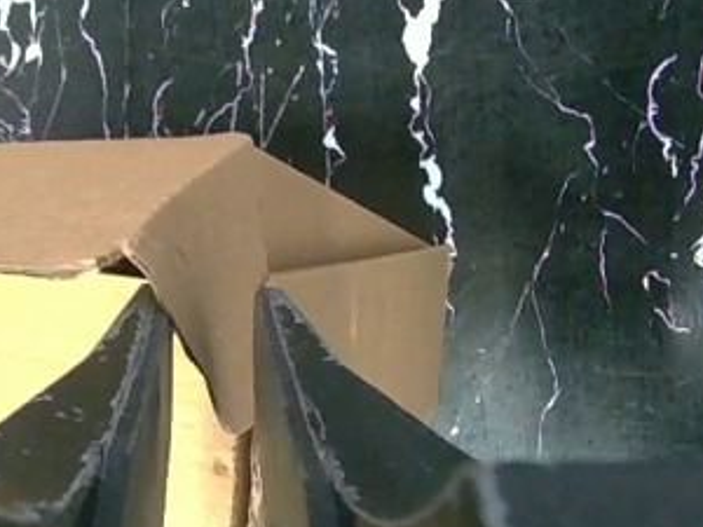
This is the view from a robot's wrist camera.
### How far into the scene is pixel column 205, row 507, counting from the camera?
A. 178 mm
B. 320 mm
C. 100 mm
A.

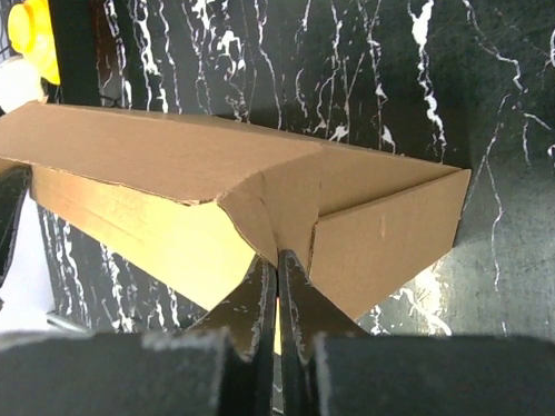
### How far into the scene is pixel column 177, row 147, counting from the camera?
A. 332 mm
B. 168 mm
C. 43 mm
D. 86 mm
B.

